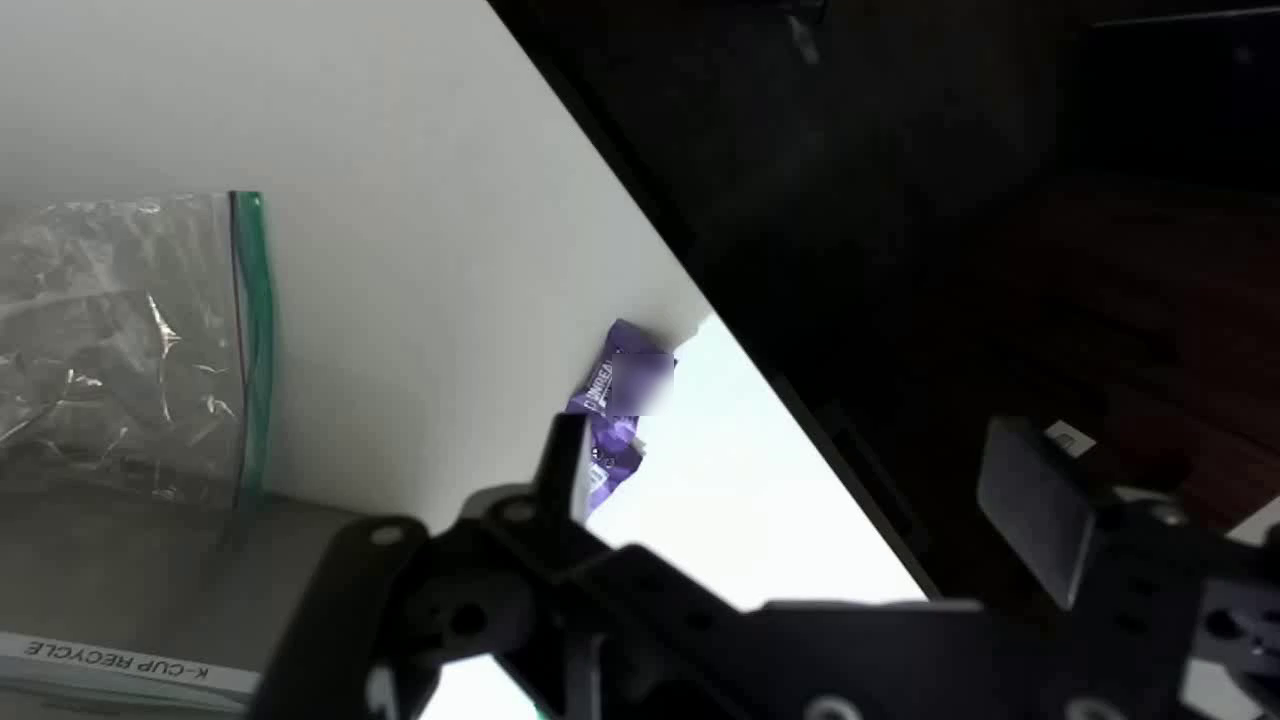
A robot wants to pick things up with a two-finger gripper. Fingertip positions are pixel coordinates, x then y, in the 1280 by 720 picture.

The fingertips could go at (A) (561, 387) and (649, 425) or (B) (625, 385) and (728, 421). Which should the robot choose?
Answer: A

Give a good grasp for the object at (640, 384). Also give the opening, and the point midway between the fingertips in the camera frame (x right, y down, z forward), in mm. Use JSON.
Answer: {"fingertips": [[557, 402], [647, 423]], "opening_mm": 64, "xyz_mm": [-27, 33, 486]}

